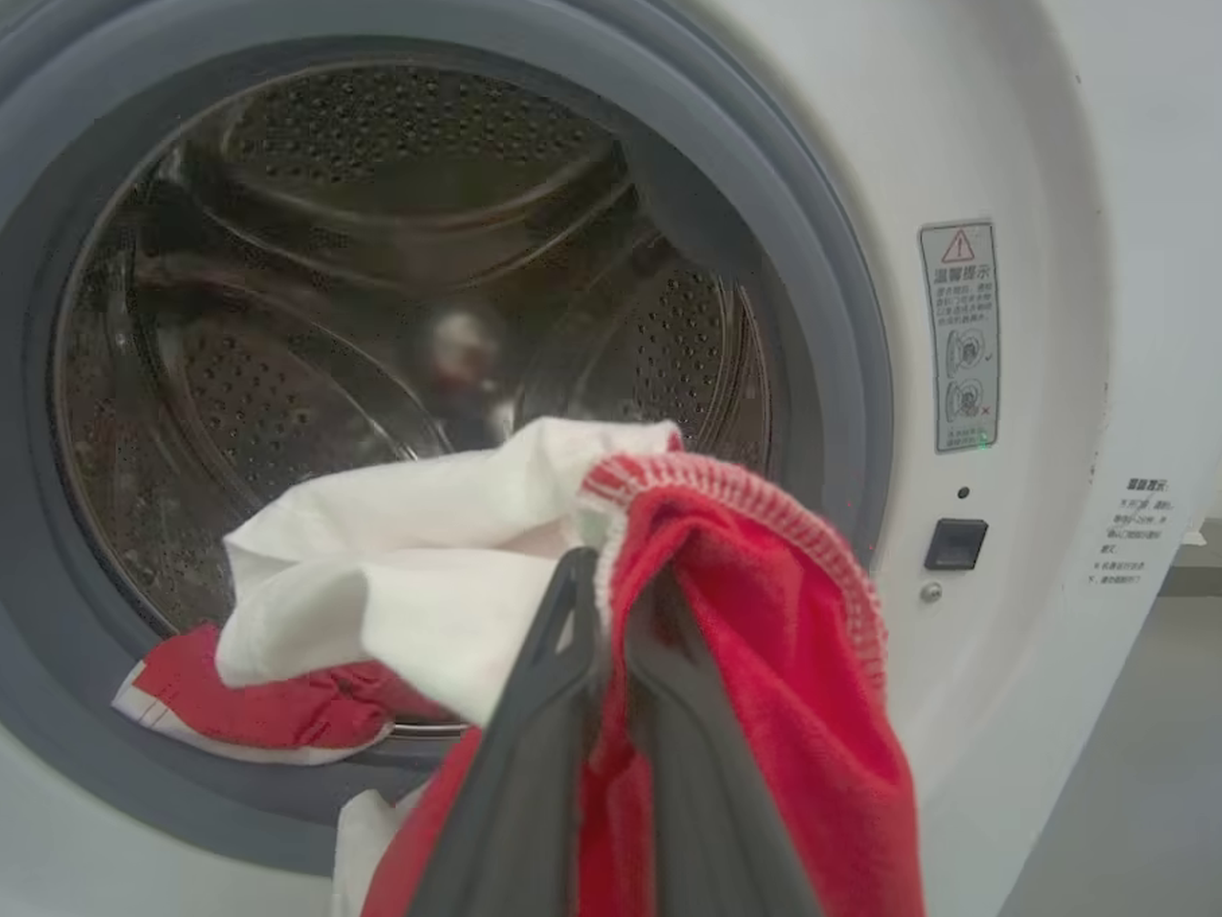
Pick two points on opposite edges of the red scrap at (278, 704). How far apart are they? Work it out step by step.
Real size ≈ 10.9 cm
Edge pixels: (136, 670), (387, 731)
Size in the image = sqrt((387 - 136)^2 + (731 - 670)^2) = 258 px
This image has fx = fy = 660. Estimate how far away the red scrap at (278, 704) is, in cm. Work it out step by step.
Depth = focal length * real size / size in the image = 660 * 10.9 / 258 = 27.9 cm
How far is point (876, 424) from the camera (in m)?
0.224
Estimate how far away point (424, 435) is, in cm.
51.0
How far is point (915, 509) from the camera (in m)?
0.243
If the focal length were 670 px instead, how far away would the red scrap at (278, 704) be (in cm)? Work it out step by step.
Depth = focal length * real size / size in the image = 670 * 10.9 / 258 = 28.3 cm
